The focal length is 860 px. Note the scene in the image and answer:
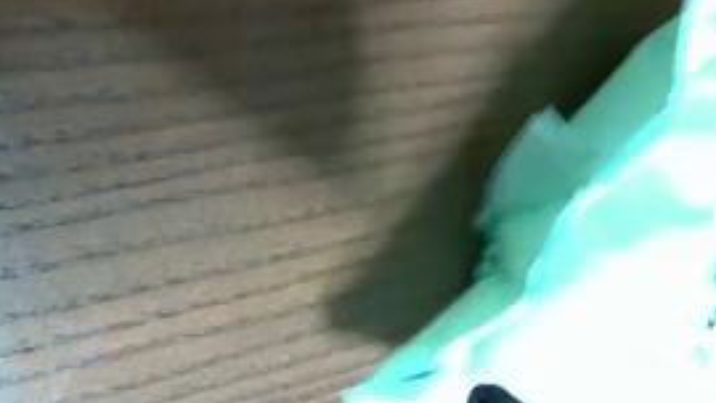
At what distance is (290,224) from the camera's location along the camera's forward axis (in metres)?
0.113

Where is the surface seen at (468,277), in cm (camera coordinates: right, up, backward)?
(1.7, -1.2, -14.8)

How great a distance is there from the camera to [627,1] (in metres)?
0.137

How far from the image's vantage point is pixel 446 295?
0.482ft

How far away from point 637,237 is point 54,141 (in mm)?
86

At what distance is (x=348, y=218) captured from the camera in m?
0.120

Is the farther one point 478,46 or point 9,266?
point 478,46

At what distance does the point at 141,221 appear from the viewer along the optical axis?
0.096 meters

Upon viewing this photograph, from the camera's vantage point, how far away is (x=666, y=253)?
0.455 ft

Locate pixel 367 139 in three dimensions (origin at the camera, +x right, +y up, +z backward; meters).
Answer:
(0.001, 0.008, -0.114)

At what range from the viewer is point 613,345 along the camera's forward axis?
0.143m

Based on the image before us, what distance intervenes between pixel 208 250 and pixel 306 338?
0.028 m

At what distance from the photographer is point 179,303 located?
0.107 metres

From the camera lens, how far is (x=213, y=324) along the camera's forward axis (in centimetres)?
11.3

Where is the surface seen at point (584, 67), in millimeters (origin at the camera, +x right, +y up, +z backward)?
(34, 21, -138)

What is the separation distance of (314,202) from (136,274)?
26 mm

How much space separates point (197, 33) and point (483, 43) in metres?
0.046

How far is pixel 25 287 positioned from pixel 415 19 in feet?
0.185
